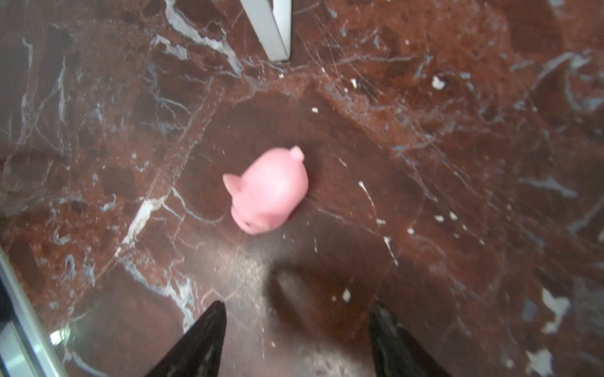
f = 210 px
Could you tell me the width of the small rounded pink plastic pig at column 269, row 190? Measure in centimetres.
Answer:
The physical width of the small rounded pink plastic pig at column 269, row 190 comes out to 4.3 cm.
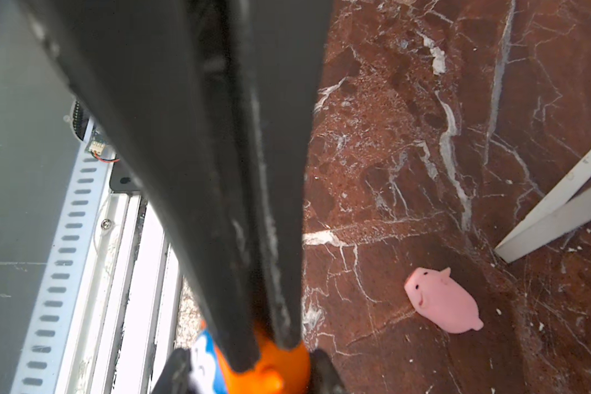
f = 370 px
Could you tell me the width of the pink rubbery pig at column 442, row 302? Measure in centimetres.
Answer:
The physical width of the pink rubbery pig at column 442, row 302 comes out to 3.1 cm.
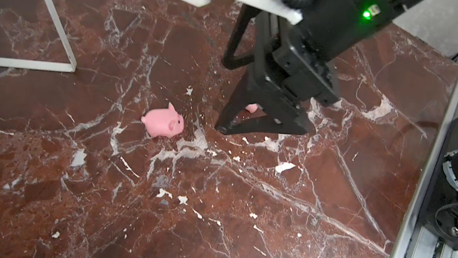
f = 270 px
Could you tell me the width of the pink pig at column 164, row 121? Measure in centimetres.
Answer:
The physical width of the pink pig at column 164, row 121 comes out to 4.3 cm.
